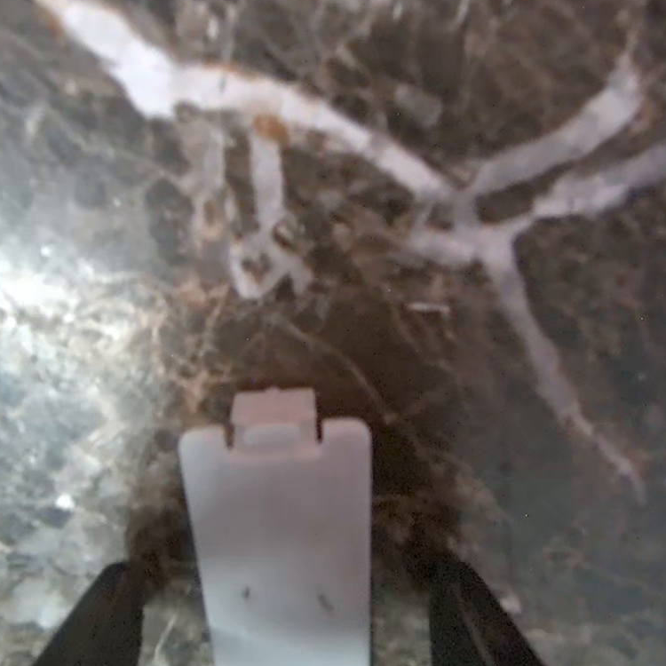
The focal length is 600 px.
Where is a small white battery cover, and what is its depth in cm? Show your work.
Location: (278, 492)
Endpoints: (197, 564), (370, 559)
Span in pixels = √((370 - 197)² + (564 - 559)²) = 173 px
Physical span ≈ 2.5 cm
Distance from the camera = focal length · physical span / span in pixels = 600 · 2.5 / 173 = 8.7 cm
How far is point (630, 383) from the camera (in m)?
0.083
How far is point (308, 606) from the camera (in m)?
0.089
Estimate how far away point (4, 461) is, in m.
0.092
